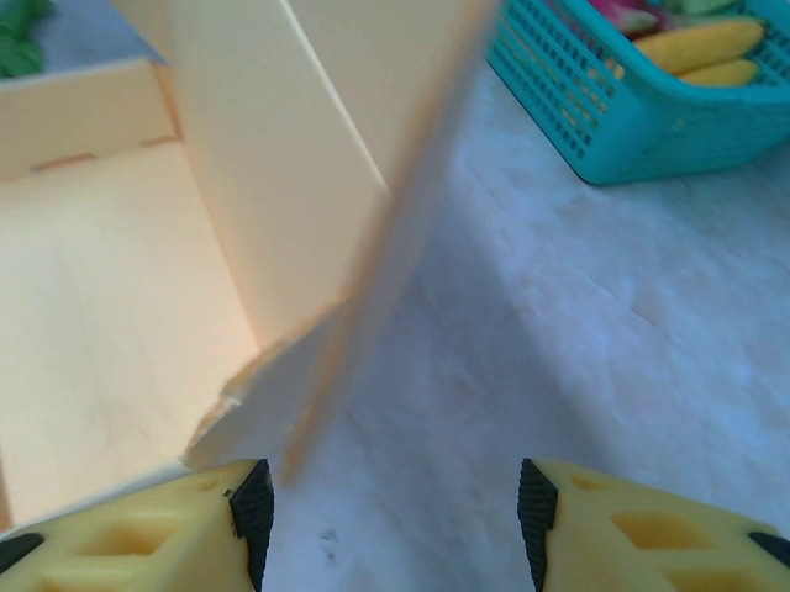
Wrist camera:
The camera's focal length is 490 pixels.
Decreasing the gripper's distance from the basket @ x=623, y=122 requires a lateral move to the right.
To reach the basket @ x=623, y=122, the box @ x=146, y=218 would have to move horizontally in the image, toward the right.
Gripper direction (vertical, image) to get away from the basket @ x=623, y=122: down.
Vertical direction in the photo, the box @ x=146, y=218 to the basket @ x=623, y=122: up.
